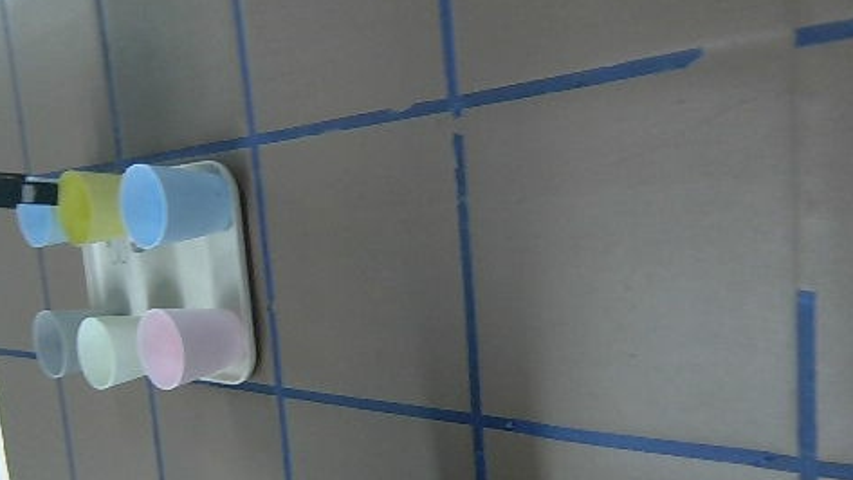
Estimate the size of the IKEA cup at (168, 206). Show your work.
Physical size ≈ 10.1 cm
Edge pixels: (121, 206), (231, 206)
Apparent size = 231 - 121 = 110 px
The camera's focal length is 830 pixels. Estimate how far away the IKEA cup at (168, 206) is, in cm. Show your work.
Distance = focal length * physical size / apparent size = 830 * 10.1 / 110 = 76.2 cm
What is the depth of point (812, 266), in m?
0.462
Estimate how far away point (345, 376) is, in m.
0.743
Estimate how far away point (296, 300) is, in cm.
77.1
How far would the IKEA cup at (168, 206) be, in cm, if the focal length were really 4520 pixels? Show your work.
Distance = focal length * physical size / apparent size = 4520 * 10.1 / 110 = 415.0 cm
